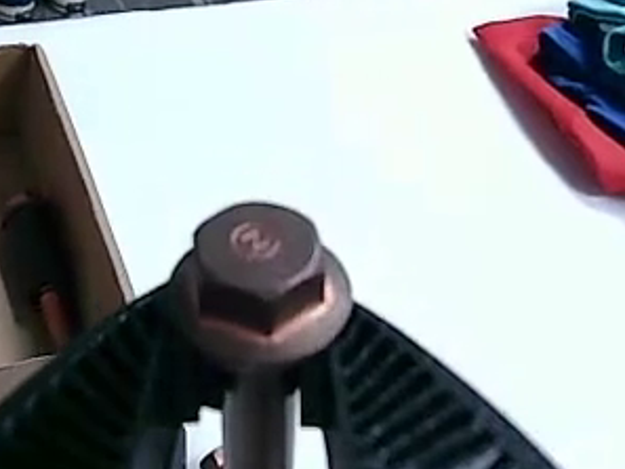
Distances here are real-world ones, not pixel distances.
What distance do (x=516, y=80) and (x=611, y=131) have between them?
0.064 meters

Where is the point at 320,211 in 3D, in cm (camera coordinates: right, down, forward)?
(0.4, -1.1, 44.2)

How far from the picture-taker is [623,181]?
49.5cm

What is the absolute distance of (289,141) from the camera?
1.534ft

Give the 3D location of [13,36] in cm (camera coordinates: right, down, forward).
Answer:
(-14.8, -9.8, 46.4)

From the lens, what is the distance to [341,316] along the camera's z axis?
0.121 meters

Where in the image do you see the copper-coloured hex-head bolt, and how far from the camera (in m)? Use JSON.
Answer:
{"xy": [261, 270], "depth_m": 0.115}

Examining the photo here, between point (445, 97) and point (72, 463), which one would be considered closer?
point (72, 463)

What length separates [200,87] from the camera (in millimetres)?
477

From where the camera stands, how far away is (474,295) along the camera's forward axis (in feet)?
1.415

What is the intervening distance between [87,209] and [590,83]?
12.34 inches

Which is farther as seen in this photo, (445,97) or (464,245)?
(445,97)

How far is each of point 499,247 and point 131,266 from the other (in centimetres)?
17.7

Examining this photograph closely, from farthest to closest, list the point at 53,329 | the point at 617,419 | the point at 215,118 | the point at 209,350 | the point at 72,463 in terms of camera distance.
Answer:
the point at 215,118 → the point at 617,419 → the point at 53,329 → the point at 209,350 → the point at 72,463

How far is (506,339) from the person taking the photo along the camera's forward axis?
419mm

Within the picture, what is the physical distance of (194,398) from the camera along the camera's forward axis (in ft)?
0.402

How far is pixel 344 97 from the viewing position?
50.2cm

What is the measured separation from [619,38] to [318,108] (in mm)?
174
